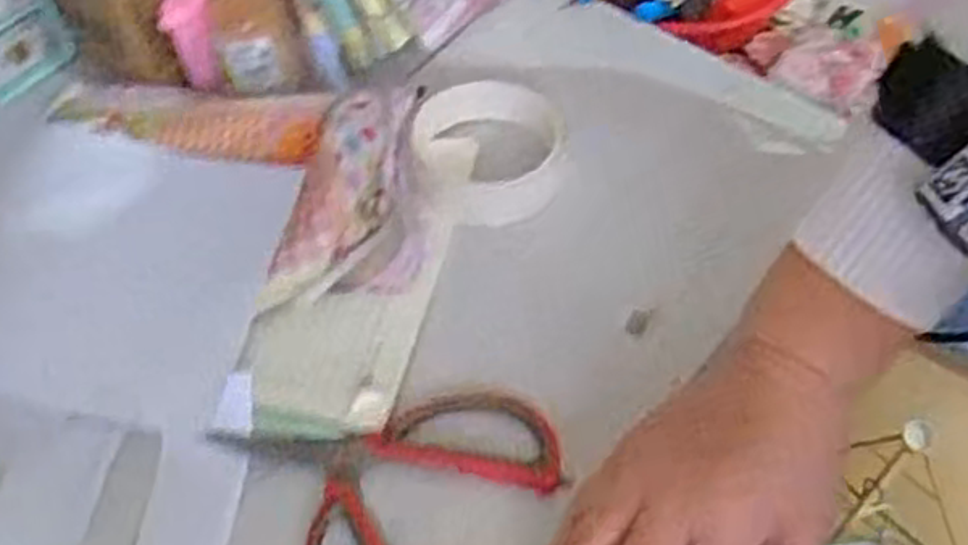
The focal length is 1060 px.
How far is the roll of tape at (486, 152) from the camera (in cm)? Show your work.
Edges: (412, 152), (563, 152)
Actual size: about 8.3 cm
Size in the image = 563 - 412 = 151 px
Depth = focal length * actual size / size in the image = 1060 * 8.3 / 151 = 58.3 cm
